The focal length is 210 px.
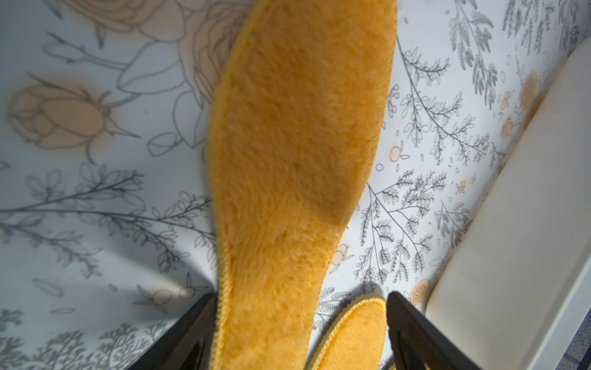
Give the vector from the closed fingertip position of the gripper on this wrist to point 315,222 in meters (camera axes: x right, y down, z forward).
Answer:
(0.008, -0.033, 0.007)

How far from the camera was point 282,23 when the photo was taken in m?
0.076

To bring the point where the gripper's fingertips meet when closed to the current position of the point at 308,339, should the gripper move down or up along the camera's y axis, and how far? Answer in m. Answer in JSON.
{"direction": "down", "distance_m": 0.038}

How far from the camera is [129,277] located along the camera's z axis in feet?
0.256

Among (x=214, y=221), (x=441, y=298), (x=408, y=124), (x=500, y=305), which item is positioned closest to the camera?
(x=214, y=221)

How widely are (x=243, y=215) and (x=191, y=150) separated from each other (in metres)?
0.030

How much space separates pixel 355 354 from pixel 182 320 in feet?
0.436

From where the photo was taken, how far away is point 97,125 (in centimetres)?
6.3

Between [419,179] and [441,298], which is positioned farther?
[441,298]

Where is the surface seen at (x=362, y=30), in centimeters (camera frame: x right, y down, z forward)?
(2.7, -6.1, 8.9)

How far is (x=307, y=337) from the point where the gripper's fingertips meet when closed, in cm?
4.4

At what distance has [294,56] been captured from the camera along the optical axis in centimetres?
8.0

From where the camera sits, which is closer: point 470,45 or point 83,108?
point 83,108

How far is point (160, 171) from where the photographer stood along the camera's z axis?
0.074 metres

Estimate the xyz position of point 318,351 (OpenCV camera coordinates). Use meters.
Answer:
(0.013, 0.105, 0.139)

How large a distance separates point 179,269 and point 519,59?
273 millimetres

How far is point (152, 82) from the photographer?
67mm

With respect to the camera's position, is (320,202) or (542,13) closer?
(320,202)

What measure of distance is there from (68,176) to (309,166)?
0.082 meters

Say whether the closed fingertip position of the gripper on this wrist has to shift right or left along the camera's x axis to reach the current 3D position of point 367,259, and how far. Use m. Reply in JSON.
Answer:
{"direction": "right", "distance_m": 0.048}

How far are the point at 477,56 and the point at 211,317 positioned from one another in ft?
0.713

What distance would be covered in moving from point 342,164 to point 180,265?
0.083m

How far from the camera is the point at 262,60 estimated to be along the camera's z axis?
0.075 meters

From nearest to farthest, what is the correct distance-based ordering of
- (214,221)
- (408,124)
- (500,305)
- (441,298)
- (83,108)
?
(83,108) < (214,221) < (408,124) < (500,305) < (441,298)

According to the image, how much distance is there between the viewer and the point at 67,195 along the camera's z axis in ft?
0.211

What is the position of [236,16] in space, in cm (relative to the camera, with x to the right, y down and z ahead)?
(-2.2, -5.5, 7.2)

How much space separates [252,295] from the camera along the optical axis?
0.095m
